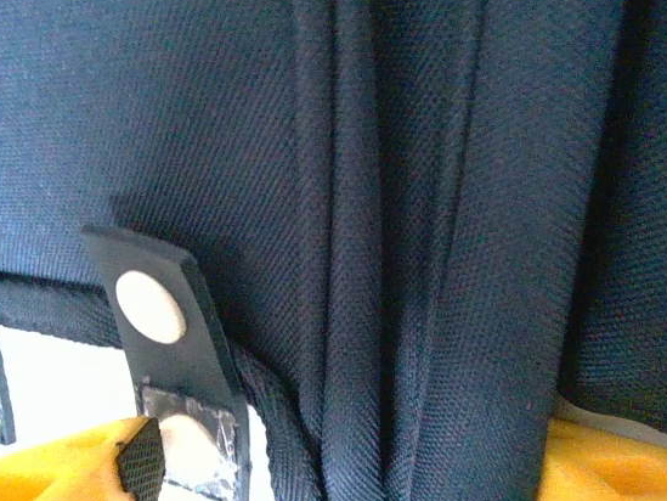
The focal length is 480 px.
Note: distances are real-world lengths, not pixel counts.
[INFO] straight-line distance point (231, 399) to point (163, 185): 4.1 cm
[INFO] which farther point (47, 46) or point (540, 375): point (47, 46)
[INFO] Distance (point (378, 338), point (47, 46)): 8.2 cm
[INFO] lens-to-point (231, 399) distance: 8.6 cm
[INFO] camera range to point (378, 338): 7.6 cm
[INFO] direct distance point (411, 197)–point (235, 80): 3.4 cm
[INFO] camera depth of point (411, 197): 7.2 cm
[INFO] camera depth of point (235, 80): 7.7 cm
